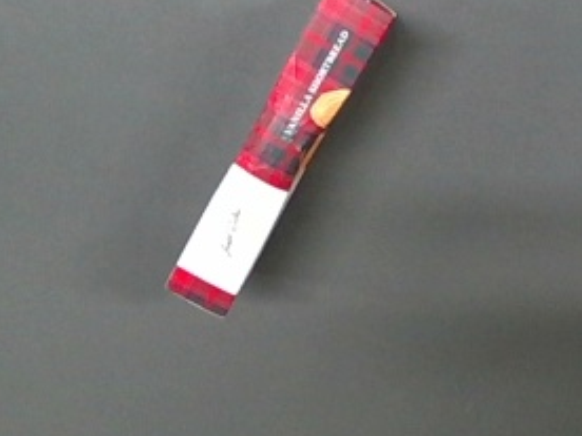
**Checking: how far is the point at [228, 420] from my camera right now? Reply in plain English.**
That's 0.607 meters.

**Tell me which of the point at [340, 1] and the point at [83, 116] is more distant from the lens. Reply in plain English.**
My answer is the point at [83, 116].

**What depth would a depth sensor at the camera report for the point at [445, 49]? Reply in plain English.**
The depth is 0.522 meters.

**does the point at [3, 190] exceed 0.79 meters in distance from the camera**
no

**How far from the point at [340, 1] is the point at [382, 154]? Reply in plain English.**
I'd say 0.124 meters.

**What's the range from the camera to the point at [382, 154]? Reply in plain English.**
Approximately 0.545 meters.

